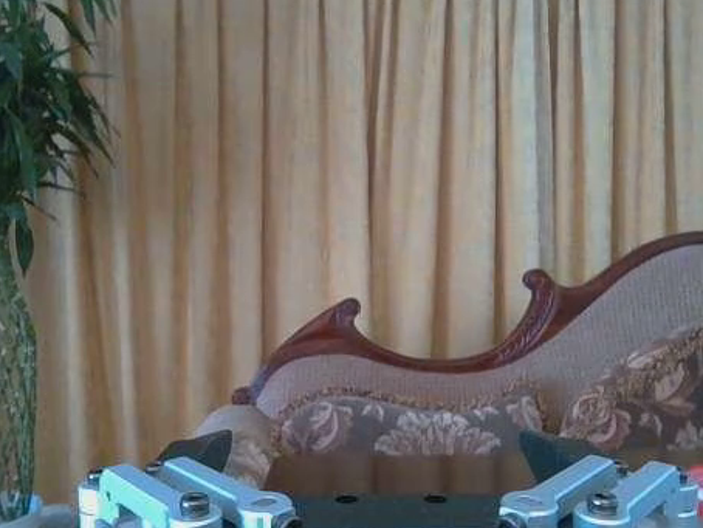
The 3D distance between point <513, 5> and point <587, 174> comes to 0.690 m.
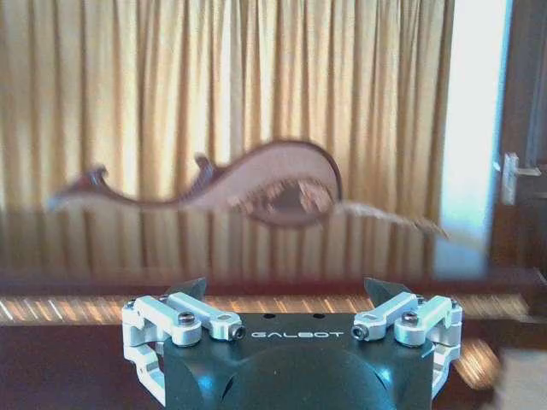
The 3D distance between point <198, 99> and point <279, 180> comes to 1.067 m.
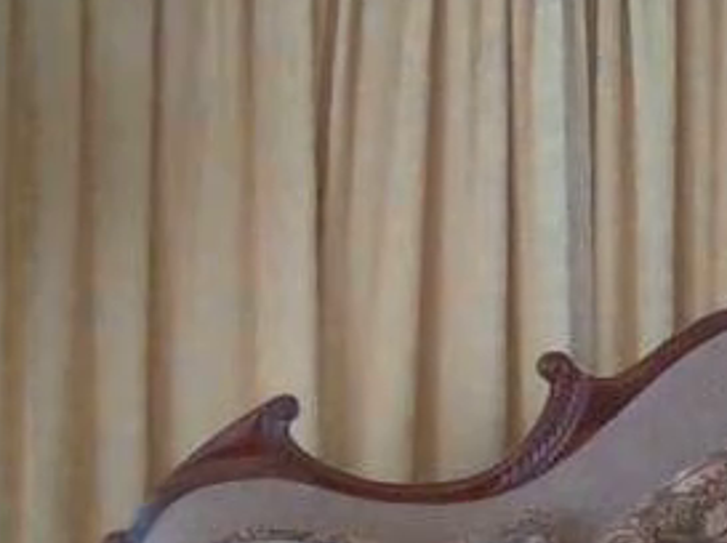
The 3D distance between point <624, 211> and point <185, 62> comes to 1.171 m.
